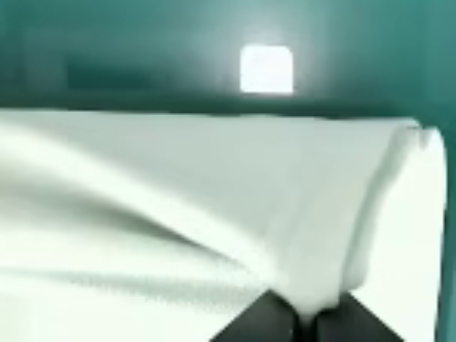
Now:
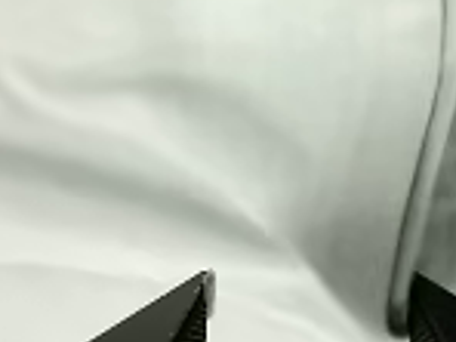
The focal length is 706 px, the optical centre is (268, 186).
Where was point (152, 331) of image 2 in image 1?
on the gripper
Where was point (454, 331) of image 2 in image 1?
on the gripper
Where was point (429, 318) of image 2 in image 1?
on the gripper
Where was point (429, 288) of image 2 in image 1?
on the gripper
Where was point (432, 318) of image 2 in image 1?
on the gripper
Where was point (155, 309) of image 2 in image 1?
on the gripper
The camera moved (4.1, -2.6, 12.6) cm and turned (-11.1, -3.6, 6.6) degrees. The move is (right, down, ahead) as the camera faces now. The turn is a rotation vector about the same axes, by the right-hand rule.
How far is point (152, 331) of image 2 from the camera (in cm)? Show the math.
Same point in image 1: it moves with the camera, so can't triangulate
Depth ~ 12.9 cm
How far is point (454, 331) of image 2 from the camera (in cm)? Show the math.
Same point in image 1: it moves with the camera, so can't triangulate
Depth ~ 14.1 cm
